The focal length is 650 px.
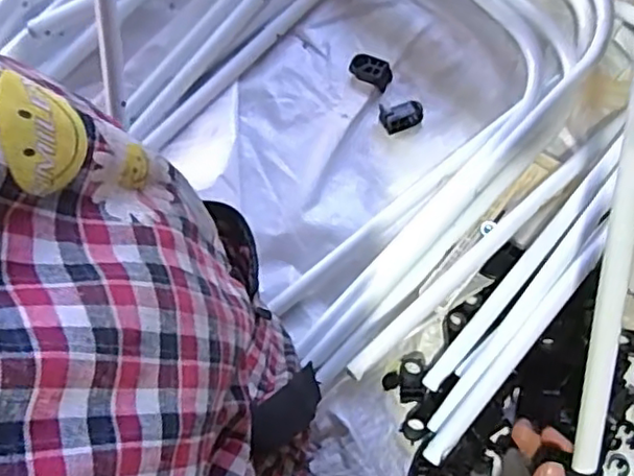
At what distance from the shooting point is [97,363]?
7.77 inches

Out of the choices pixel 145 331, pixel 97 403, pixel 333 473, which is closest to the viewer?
pixel 97 403

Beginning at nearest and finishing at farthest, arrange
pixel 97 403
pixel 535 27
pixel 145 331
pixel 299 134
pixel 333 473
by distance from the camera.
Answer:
pixel 97 403 < pixel 145 331 < pixel 333 473 < pixel 535 27 < pixel 299 134

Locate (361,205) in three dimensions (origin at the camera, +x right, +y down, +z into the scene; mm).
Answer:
(46, -31, 652)

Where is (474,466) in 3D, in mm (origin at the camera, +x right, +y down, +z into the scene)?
(140, 203, 553)

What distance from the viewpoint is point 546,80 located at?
624 millimetres

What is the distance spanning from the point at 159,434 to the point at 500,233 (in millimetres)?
435

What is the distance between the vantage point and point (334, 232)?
63.7cm

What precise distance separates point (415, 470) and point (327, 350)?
0.132 m

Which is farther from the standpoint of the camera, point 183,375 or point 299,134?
point 299,134

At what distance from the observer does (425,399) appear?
0.561 meters

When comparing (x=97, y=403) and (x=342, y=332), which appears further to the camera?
(x=342, y=332)

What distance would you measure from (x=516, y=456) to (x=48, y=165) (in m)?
0.395

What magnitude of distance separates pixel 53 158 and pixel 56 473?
0.096m

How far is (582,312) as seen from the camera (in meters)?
0.572

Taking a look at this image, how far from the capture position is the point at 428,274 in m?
0.579

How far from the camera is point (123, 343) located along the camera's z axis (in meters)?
0.209

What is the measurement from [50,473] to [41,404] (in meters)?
0.018

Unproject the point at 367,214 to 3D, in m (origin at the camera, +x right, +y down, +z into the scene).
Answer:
(0.051, -0.022, 0.646)

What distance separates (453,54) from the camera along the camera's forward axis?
28.16 inches

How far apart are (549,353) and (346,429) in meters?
0.201

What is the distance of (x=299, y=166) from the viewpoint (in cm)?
68.0

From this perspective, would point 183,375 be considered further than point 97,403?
Yes
